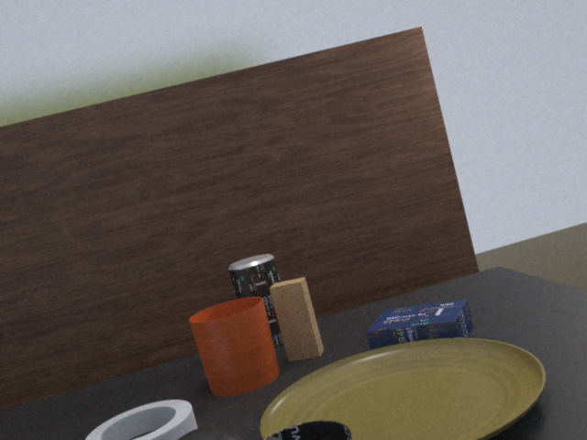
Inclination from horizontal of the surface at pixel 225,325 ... 89°
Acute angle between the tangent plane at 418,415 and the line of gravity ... 90°
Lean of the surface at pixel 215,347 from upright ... 2°
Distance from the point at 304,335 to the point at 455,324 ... 19.3 centimetres
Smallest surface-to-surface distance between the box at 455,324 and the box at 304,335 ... 7.9 centimetres
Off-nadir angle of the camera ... 85°
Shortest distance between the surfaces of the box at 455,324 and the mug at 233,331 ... 11.4 centimetres
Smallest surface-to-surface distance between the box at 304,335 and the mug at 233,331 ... 1.6 centimetres
